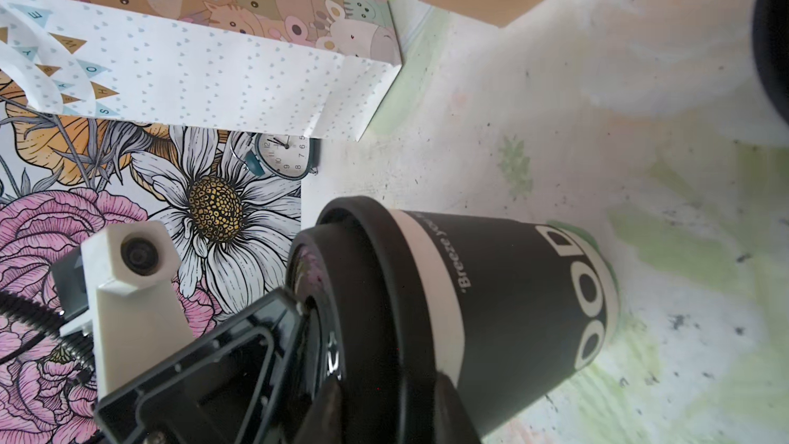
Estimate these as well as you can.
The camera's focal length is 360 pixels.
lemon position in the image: lemon not found
can see the round black lid: YES
